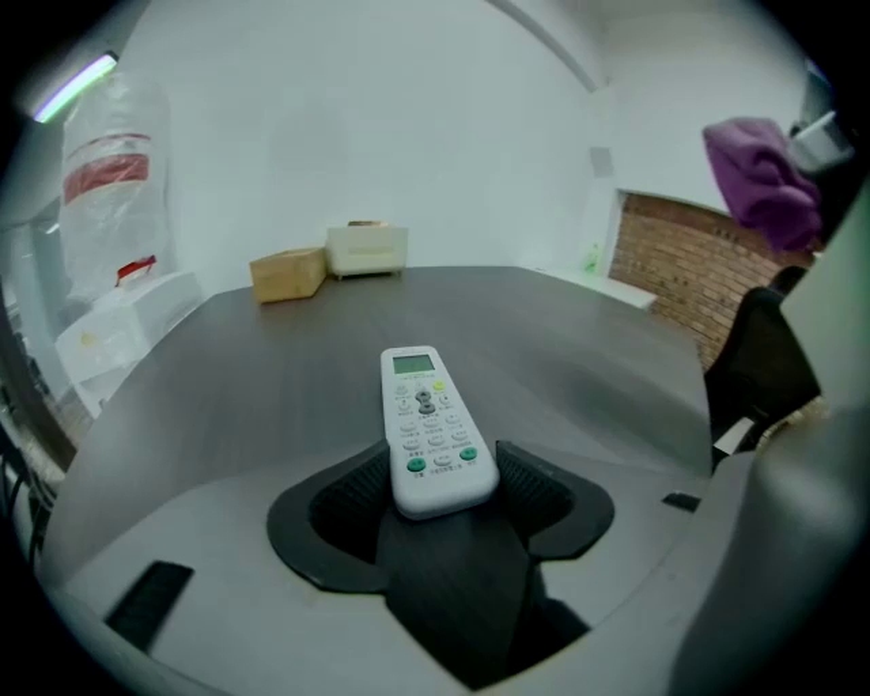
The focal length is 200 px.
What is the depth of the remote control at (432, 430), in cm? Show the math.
True size ~ 4.6 cm
Edges: (385, 437), (475, 425)
Size in the image = sqrt((475 - 385)**2 + (437 - 425)**2) = 91 px
Distance = focal length * true size / size in the image = 200 * 4.6 / 91 = 10.1 cm
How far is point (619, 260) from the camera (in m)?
1.150
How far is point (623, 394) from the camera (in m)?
0.162
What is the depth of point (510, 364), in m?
0.201
